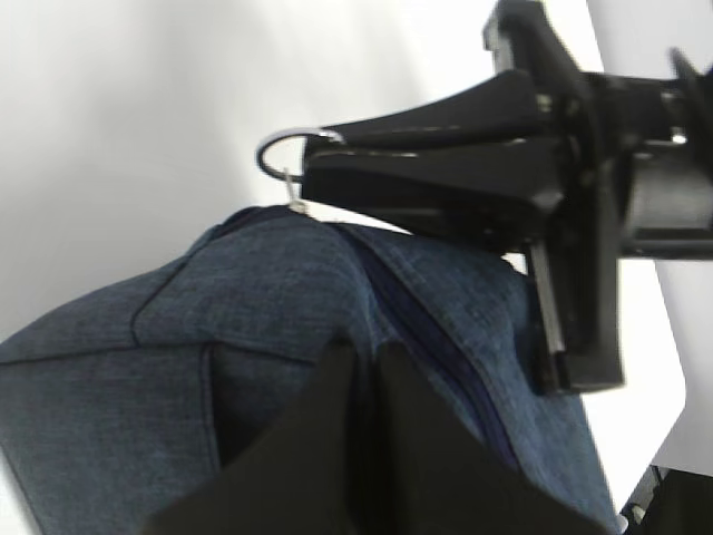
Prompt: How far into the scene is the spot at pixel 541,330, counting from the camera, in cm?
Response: 14.8 cm

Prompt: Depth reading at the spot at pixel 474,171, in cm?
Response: 13.9 cm

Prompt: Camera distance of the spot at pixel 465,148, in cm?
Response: 14.1 cm

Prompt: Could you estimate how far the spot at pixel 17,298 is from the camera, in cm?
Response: 24.7 cm

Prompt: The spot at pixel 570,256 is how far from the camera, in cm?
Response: 14.8 cm

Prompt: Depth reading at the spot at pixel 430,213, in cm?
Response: 15.1 cm

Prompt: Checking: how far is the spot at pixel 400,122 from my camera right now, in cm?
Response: 14.4 cm

